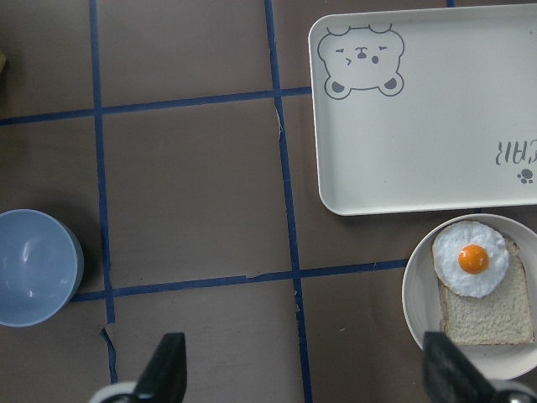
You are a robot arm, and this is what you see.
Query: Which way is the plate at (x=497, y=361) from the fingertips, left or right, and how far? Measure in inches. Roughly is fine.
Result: Roughly 10 inches to the right.
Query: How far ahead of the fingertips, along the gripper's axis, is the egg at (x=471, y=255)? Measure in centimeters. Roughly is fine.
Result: The egg at (x=471, y=255) is 30 centimeters ahead.
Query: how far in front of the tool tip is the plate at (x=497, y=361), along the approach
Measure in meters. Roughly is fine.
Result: About 0.30 meters along the axis.
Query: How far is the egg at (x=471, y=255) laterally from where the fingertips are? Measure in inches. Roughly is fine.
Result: 9 inches to the right, roughly.
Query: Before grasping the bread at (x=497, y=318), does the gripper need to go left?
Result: no
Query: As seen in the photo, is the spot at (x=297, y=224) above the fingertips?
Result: Yes.
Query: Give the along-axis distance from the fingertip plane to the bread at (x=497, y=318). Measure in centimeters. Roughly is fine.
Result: Roughly 30 centimeters.
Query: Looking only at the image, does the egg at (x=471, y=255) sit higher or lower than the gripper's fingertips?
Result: In the image, the egg at (x=471, y=255) appears higher than the gripper's fingertips.
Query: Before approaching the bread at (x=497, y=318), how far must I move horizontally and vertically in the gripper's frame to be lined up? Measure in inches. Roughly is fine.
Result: It's 10 inches to the right and 5 inches down in the gripper's frame.
